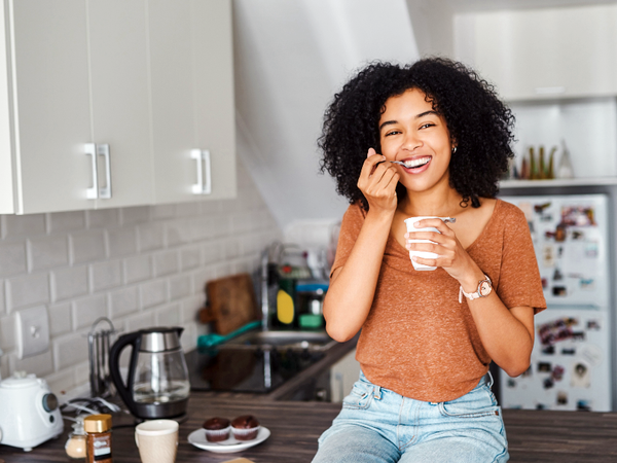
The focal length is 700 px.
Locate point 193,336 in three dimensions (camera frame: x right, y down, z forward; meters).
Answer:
(-0.45, 0.41, 2.76)

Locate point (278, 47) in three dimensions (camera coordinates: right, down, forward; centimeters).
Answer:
(-11, -69, 267)

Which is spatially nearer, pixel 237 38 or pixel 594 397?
pixel 237 38

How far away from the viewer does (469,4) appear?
338 cm

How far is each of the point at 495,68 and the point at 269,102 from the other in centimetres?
130

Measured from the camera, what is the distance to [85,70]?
150cm

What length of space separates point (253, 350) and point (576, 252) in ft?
6.03

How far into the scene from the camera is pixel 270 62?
2743mm

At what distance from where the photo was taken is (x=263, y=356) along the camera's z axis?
2.63 metres

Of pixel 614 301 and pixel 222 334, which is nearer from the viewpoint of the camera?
pixel 222 334

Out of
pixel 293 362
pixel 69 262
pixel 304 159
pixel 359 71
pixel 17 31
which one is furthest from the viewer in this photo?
pixel 304 159

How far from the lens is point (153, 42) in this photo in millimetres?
1794

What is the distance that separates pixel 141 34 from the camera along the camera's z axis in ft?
5.66

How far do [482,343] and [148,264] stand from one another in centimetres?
142

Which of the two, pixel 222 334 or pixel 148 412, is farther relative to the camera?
pixel 222 334

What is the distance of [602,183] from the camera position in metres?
3.45

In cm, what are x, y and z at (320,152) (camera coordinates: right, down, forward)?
(5, -34, 303)

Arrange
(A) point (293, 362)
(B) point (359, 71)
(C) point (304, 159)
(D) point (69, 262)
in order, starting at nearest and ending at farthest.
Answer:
(B) point (359, 71) < (D) point (69, 262) < (A) point (293, 362) < (C) point (304, 159)

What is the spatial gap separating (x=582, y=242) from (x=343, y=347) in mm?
1545

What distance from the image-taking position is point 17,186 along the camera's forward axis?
1.32 metres

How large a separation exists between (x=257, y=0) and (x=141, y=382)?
137 centimetres

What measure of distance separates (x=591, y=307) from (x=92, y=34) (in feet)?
9.60

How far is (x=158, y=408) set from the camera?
5.82 ft
